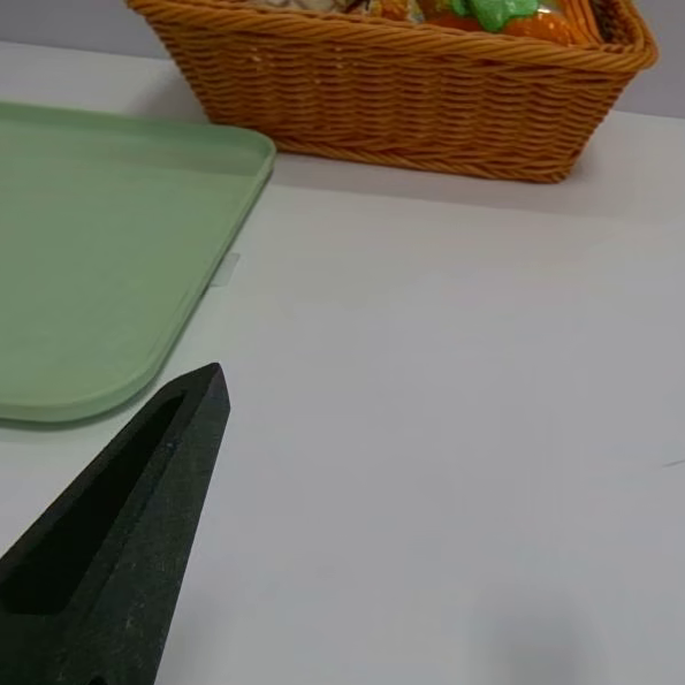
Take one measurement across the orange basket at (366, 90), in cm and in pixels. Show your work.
Real size: about 24.6 cm
Opposite edges: (193, 90), (622, 90)
Size in the image = 622 - 193 = 429 px
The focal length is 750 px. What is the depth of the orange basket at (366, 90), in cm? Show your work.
Depth = focal length * real size / size in the image = 750 * 24.6 / 429 = 43.0 cm
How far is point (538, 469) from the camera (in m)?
0.270
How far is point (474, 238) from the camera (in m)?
0.400
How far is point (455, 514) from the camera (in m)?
0.250
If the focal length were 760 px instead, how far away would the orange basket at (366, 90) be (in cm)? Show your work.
Depth = focal length * real size / size in the image = 760 * 24.6 / 429 = 43.6 cm
